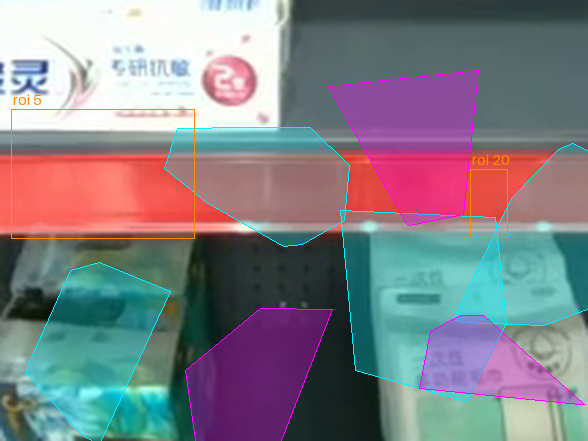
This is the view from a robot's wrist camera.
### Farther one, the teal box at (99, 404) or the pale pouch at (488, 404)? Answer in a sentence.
Between the teal box at (99, 404) and the pale pouch at (488, 404), the object deeper in the scene is the pale pouch.

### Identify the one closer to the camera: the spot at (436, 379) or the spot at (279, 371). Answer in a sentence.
From the camera's viewpoint, the closer of the spot at (436, 379) and the spot at (279, 371) is the spot at (436, 379).

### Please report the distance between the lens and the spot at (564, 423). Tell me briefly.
The depth at the spot at (564, 423) is 0.714m.

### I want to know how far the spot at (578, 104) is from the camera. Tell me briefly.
The spot at (578, 104) appears at a camera distance of 0.480m.

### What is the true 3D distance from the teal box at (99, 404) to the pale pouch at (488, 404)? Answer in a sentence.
The estimated distance from the pale pouch at (488, 404) to the teal box at (99, 404) is 0.313m.

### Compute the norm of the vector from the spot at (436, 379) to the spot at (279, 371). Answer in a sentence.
The segment joining the spot at (436, 379) and the spot at (279, 371) has a length of 0.187m.

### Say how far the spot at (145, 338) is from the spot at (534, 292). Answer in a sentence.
The real-world distance between the spot at (145, 338) and the spot at (534, 292) is approximately 0.351m.

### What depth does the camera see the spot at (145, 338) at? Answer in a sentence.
Along the camera's viewing axis, the spot at (145, 338) is 0.619m out.

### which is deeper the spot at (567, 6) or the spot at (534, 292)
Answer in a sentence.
Between the spot at (567, 6) and the spot at (534, 292), the more distant from the lens is the spot at (534, 292).

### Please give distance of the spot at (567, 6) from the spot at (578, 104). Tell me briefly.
Straight-line distance, the spot at (567, 6) to the spot at (578, 104): 0.128m.

